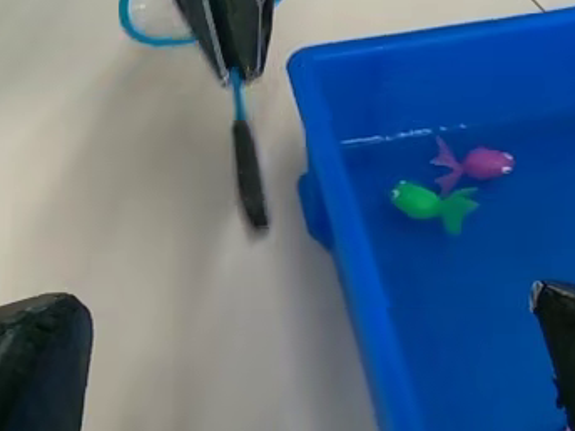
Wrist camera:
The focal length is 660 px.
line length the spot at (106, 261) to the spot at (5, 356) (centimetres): 26.3
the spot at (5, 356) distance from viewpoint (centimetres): 6.8
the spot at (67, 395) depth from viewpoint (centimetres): 8.0
